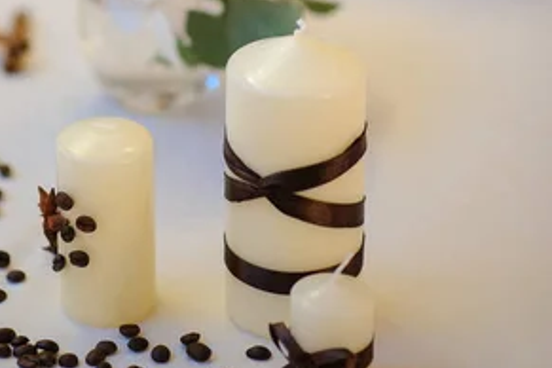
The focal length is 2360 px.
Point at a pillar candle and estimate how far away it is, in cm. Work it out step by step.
Location: (285, 137)
Endpoints: (262, 334), (308, 35)
Size in pixels = √((308 - 262)² + (334 - 35)²) = 303 px
True size ≈ 14.5 cm
Depth = focal length × true size / size in pixels = 2360 × 14.5 / 303 = 112.9 cm
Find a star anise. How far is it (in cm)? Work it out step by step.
Location: (52, 219)
Endpoints: (44, 188), (55, 253)
Size in pixels = √((55 - 44)² + (253 - 188)²) = 66 px
True size ≈ 3.2 cm
Depth = focal length × true size / size in pixels = 2360 × 3.2 / 66 = 114.4 cm
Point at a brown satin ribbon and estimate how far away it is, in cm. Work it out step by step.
Location: (298, 183)
Endpoints: (224, 181), (365, 200)
Size in pixels = √((365 - 224)² + (200 - 181)²) = 142 px
True size ≈ 6.8 cm
Depth = focal length × true size / size in pixels = 2360 × 6.8 / 142 = 113.0 cm
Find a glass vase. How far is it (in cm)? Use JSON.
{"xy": [137, 52], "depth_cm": 134.2}
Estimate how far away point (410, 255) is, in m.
1.233
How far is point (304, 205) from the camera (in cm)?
113.7
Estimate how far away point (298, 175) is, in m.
1.130
